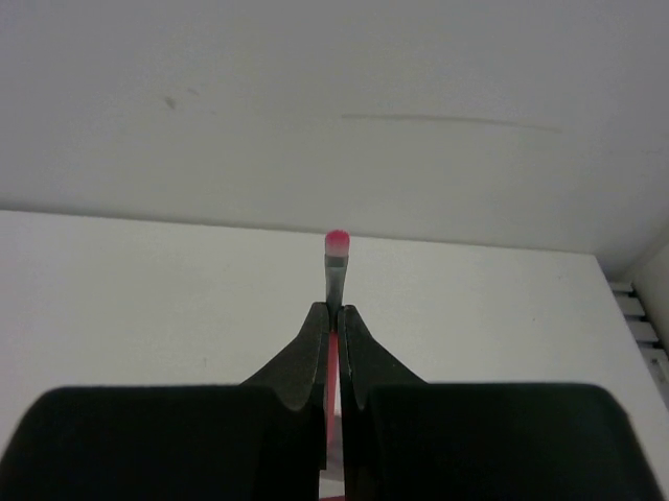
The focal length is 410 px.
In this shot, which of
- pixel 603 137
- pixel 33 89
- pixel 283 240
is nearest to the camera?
pixel 33 89

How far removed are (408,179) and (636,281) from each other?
11.92 inches

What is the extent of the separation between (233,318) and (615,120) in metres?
0.35

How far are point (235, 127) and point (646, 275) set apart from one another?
0.45 m

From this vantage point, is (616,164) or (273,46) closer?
(273,46)

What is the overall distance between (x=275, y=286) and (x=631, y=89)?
0.32 meters

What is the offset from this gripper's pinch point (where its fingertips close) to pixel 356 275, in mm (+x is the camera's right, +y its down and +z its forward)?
(17, -3, 243)

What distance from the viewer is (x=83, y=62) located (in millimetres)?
292

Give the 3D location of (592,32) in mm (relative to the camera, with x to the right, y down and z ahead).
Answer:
(168, -150, 274)

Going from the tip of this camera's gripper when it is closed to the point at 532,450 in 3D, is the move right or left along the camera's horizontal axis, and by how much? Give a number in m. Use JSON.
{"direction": "right", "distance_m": 0.017}

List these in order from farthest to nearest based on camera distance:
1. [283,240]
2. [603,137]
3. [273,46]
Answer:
[283,240]
[603,137]
[273,46]

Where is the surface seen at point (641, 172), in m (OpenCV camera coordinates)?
(0.266, -0.074, 0.361)

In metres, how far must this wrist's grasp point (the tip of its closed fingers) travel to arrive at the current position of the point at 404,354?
0.21

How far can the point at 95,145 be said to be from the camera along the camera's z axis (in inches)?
13.55

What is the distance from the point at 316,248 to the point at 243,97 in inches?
6.17

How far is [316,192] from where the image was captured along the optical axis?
380mm

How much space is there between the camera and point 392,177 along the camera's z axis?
0.37 metres

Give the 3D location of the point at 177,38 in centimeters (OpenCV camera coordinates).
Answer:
(-11.3, -14.9, 27.8)

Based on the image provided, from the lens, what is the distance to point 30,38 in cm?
28.0

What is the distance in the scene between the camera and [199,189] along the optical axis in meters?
0.38

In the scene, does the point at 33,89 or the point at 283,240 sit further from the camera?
the point at 283,240

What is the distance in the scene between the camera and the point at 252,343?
338mm

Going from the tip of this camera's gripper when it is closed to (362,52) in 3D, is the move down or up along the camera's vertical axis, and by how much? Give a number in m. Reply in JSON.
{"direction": "up", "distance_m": 0.163}

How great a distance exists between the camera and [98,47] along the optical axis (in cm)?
28.4

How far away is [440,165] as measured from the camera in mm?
356

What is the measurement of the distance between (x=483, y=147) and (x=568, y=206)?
11.9cm

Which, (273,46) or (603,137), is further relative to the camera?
(603,137)
